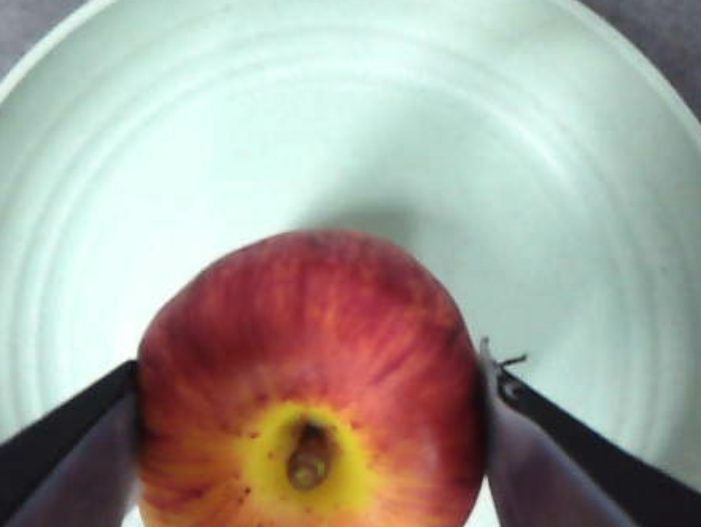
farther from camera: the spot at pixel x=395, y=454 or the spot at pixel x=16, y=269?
the spot at pixel x=16, y=269
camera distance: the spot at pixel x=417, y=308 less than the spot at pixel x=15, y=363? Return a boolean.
true
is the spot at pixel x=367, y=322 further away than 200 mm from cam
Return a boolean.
false
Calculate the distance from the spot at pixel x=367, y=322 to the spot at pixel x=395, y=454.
around 21 mm
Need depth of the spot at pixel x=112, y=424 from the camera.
around 108 mm
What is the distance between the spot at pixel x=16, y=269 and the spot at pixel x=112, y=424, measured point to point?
around 92 mm
